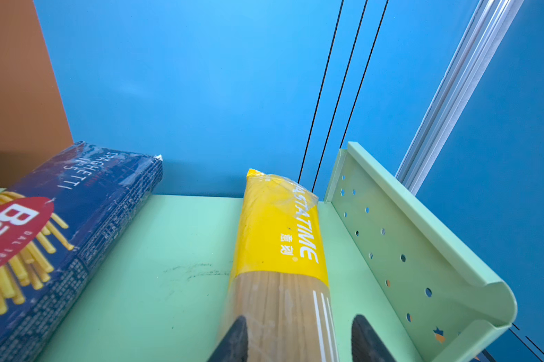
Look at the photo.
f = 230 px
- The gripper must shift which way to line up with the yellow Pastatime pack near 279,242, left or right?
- Left.
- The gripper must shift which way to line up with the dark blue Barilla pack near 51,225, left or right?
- Left.
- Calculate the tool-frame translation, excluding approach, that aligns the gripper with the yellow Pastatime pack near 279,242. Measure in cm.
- Left: 1 cm, down: 2 cm.
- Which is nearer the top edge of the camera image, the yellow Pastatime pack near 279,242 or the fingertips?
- The yellow Pastatime pack near 279,242.
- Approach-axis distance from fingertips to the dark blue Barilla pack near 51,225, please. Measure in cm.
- 6 cm.
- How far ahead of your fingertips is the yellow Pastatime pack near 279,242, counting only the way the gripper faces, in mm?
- 82 mm.
